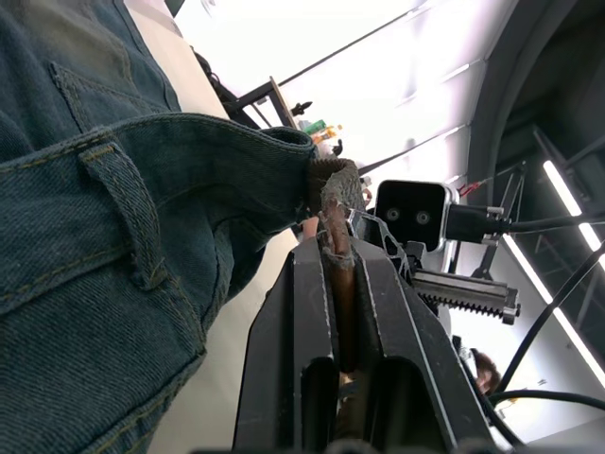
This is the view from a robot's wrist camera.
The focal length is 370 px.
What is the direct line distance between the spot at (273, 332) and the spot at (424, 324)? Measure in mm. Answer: My estimate is 26 millimetres.
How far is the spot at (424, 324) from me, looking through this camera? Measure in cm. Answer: 6 centimetres or so.
